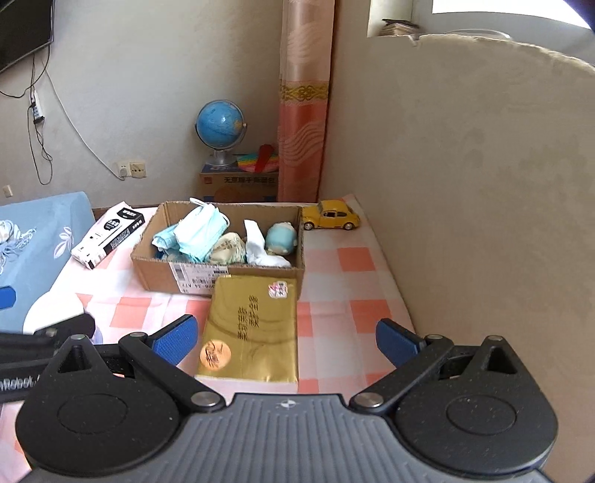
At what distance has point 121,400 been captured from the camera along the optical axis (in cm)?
5.1

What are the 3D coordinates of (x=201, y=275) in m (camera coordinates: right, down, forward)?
(-0.111, 0.025, 0.336)

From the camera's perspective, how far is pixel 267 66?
1.004m

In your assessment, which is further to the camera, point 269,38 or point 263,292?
point 269,38

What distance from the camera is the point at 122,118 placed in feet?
3.460

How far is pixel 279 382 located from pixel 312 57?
83.3 centimetres

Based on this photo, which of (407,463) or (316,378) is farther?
(316,378)

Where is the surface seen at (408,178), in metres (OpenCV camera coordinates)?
(0.175, -0.114, 0.371)

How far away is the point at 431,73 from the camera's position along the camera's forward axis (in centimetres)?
26.7

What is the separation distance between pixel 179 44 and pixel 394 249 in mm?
1208

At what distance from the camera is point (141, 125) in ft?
3.607

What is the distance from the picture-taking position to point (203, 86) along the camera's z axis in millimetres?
1031

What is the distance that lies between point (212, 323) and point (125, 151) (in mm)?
1332

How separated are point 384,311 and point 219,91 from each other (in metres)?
1.157

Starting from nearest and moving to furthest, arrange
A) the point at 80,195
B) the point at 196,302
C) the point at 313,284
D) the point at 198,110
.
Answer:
1. the point at 196,302
2. the point at 313,284
3. the point at 80,195
4. the point at 198,110

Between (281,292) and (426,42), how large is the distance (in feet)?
1.251

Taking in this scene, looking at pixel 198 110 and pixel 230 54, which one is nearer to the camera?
pixel 230 54

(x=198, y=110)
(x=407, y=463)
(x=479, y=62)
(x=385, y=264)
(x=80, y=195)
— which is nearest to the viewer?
(x=407, y=463)

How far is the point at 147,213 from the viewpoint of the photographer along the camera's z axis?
0.515 metres

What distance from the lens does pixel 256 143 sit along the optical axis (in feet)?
4.085

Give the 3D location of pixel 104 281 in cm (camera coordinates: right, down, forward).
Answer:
(-30.1, 4.2, 37.7)

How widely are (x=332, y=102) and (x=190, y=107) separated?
70.3 cm

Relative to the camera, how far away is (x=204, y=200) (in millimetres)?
1158
